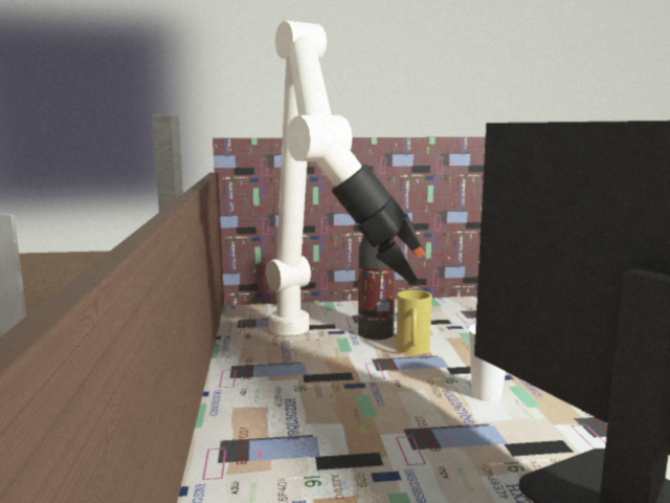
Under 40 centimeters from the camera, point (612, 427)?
no

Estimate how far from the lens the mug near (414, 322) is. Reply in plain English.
The z-distance from the camera to the mug near (414, 322) is 105.3 centimeters.

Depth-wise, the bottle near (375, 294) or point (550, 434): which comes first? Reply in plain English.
Looking at the bottle near (375, 294) and point (550, 434), what sits nearer the lens is point (550, 434).

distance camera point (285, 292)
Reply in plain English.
Point (285, 292) sits 119.5 centimeters from the camera.

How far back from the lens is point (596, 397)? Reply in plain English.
The z-distance from the camera to point (596, 397) is 66.9 centimeters.

